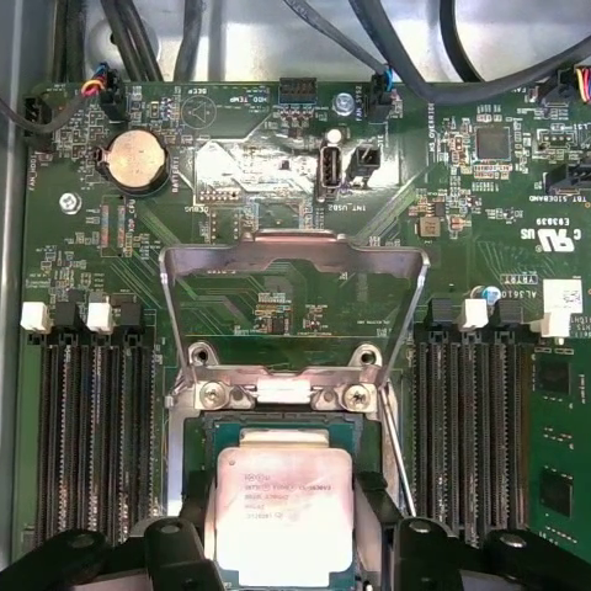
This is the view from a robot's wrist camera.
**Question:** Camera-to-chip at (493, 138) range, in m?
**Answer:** 0.17

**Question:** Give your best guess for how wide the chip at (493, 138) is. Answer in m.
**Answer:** 0.01

